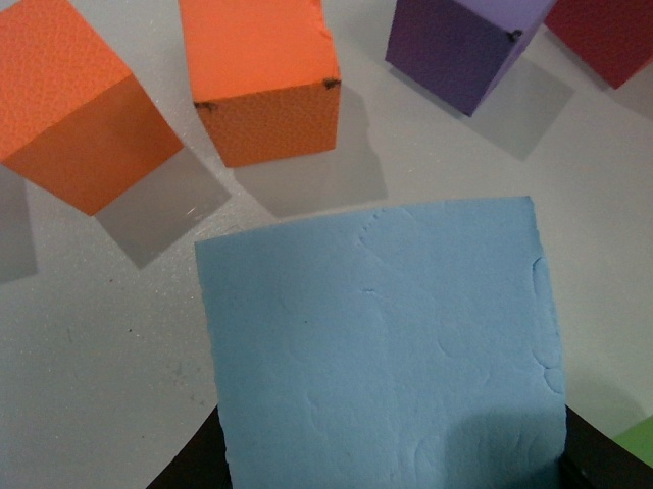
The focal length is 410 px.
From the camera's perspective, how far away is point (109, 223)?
0.209 meters

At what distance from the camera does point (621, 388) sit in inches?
7.55

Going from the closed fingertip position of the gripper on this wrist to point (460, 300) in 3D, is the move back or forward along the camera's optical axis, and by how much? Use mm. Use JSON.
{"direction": "back", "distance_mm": 34}

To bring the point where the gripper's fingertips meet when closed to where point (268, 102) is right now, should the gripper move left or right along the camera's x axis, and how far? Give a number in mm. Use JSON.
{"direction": "left", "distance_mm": 32}

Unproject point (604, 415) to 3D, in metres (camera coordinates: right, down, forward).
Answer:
(0.130, 0.077, 0.188)

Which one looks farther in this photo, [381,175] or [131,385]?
[381,175]

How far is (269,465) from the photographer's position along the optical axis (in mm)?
62

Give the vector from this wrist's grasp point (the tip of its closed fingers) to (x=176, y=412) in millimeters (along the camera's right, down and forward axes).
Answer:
(-78, 53, 84)

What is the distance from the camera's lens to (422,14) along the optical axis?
193 mm

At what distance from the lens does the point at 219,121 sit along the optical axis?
17.0cm

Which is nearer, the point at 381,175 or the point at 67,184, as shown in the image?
the point at 67,184

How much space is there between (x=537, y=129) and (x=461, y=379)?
0.683 ft

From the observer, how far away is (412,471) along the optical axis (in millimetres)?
63

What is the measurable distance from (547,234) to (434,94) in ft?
0.325

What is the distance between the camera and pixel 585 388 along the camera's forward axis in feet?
0.628

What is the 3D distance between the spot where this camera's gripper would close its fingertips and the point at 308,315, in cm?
3.9

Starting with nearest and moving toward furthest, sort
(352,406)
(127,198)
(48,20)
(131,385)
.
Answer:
(352,406) → (48,20) → (131,385) → (127,198)

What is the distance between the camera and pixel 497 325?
68mm

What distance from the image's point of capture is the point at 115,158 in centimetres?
18.7

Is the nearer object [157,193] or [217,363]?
[217,363]

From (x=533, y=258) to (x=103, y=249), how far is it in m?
0.201

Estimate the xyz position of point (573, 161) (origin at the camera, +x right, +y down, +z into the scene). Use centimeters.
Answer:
(13.7, -4.9, 22.3)

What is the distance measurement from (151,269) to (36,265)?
0.191 feet

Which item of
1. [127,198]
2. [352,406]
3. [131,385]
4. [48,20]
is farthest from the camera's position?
[127,198]

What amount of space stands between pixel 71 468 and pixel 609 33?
34.5 cm

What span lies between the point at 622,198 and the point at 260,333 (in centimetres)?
23.3

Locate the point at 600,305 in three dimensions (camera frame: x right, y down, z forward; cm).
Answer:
(13.8, 2.7, 20.3)
